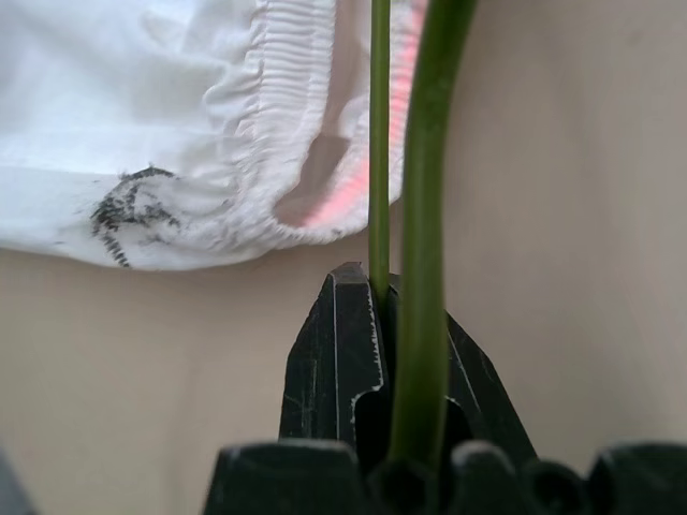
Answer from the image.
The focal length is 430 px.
Could you tell me how far apart the surface at 86,221 and the surface at 309,68 really are? Report lengths in cm. Just the number. Answer: 10.7
distance from camera to the surface at 268,481? Report lengths in cm. Just the number. Answer: 4.7
Give the 3D distance separating the surface at 79,109 and the surface at 268,481. Report lengths in cm. Just the number. Answer: 20.1
Measured from the camera, is the surface at 79,109 farther than the surface at 309,68? Write 1 for yes and 0 for no. Answer: 1
From this vantage point, how far off is the surface at 157,425? Report lengths in cm. Just the number. Answer: 17.3
